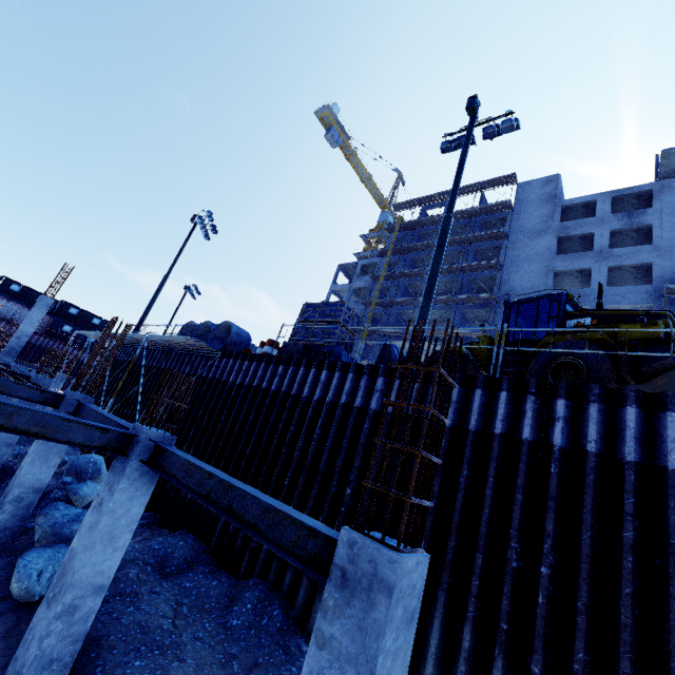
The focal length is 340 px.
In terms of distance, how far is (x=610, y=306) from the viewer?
28.2 meters

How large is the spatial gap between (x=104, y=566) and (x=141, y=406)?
39.2 feet

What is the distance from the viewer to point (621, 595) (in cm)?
487

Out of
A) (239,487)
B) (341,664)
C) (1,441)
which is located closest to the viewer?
(341,664)

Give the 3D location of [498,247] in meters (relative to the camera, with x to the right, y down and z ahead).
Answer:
(18.09, -10.14, 37.97)

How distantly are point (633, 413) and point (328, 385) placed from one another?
22.5 feet

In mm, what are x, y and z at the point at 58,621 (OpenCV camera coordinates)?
(-4149, 4227, 5020)

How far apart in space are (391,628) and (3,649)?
7.78 meters

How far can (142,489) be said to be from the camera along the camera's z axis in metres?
5.87

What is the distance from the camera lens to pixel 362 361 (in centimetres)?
3872

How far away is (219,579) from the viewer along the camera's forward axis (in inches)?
338

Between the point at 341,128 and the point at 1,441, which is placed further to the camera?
the point at 341,128

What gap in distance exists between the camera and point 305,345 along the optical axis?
12.6 metres

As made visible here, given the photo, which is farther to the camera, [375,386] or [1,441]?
[1,441]

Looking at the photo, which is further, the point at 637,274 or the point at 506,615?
the point at 637,274

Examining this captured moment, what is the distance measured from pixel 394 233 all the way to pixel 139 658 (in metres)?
44.0

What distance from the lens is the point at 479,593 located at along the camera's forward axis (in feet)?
19.1

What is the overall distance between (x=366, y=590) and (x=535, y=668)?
4605mm

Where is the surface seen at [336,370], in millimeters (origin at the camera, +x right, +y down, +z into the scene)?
(-16, 981, 9961)

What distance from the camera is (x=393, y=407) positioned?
3541mm

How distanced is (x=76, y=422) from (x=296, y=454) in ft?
17.7

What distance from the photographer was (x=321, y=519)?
26.6 feet

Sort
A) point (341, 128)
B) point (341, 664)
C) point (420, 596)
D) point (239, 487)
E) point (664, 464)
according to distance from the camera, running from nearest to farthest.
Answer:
point (341, 664)
point (420, 596)
point (239, 487)
point (664, 464)
point (341, 128)
